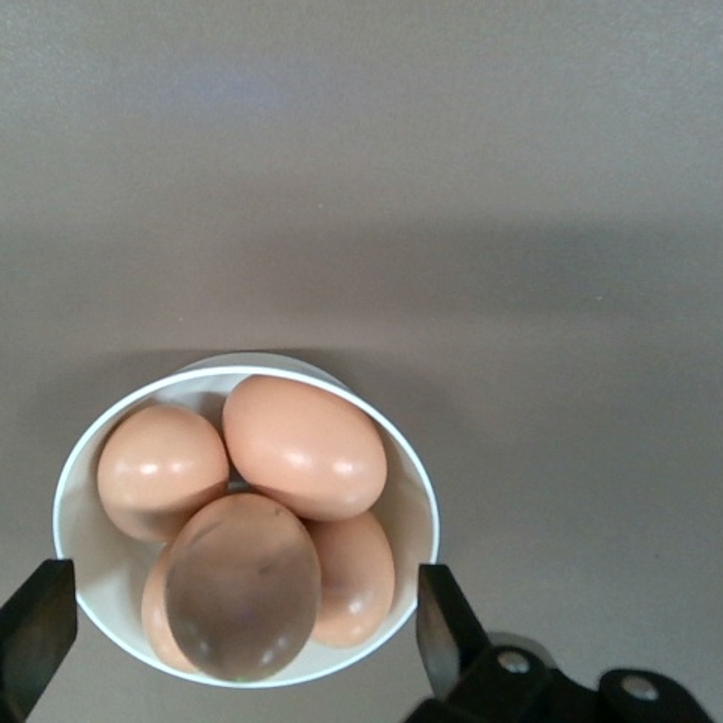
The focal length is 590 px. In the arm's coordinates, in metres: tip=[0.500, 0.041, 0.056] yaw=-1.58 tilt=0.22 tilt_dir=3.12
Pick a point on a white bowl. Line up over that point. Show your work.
White bowl: at (106, 558)
Spot straight below the gripper: (251, 576)
Error right in the picture ≈ -0.052 m
Error up in the picture ≈ -0.016 m, after correcting for the viewing angle (in raw pixels, the point is above the landing spot)
Picture right, in the arm's axes = (cos(yaw), sin(yaw)) = (cos(-1.58), sin(-1.58)) = (-0.009, -1.000)
Picture up, in the arm's axes = (-sin(yaw), cos(yaw)) = (1.000, -0.009)
Move = error right · picture right + error up · picture up = -0.052 · (-0.009, -1.000) + (-0.016) · (1.000, -0.009) = (-0.016, 0.052) m
Goal = tip + move = (0.500, 0.041) + (-0.016, 0.052) = (0.484, 0.093) m
Length of the move = √((-0.016)² + 0.052²) = 0.054 m
Lined up before the move (within 0.02 m)? 0.054 ≥ 0.02, so no
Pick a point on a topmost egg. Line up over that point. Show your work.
Topmost egg: at (240, 585)
Spot straight below the gripper: (251, 576)
Error right in the picture ≈ -0.002 m
Error up in the picture ≈ 0.012 m
Picture right, in the arm's axes = (cos(yaw), sin(yaw)) = (cos(-1.58), sin(-1.58)) = (-0.009, -1.000)
Picture up, in the arm's axes = (-sin(yaw), cos(yaw)) = (1.000, -0.009)
Move = error right · picture right + error up · picture up = -0.002 · (-0.009, -1.000) + 0.012 · (1.000, -0.009) = (0.012, 0.002) m
Goal = tip + move = (0.500, 0.041) + (0.012, 0.002) = (0.512, 0.043) m
Length of the move = √(0.012² + 0.002²) = 0.012 m
Lined up before the move (within 0.02 m)? 0.012 < 0.02, so yes
